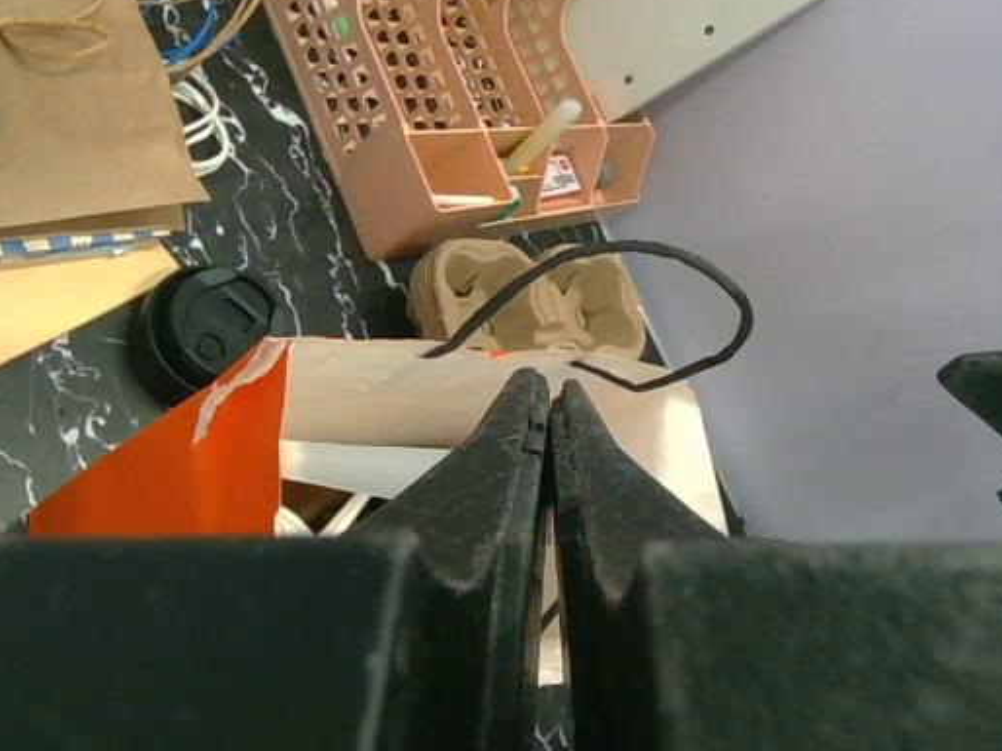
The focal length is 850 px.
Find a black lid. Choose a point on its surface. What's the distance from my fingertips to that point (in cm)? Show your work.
Where the fingertips would meet: pixel (546, 391), depth: about 14.9 cm
Black lid: pixel (211, 313), depth: about 49.5 cm
Ahead = object depth - fingertip depth = 49.5 - 14.9 = 34.6 cm
Right of the fingertips: about -20.3 cm
Down from the fingertips: about -0.5 cm
Distance = sqrt(ahead^2 + right^2 + down^2) = sqrt(34.6^2 + (-20.3)^2 + (-0.5)^2) = 40.1 cm
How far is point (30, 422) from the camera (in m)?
0.441
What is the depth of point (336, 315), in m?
0.604
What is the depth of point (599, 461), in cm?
10.2
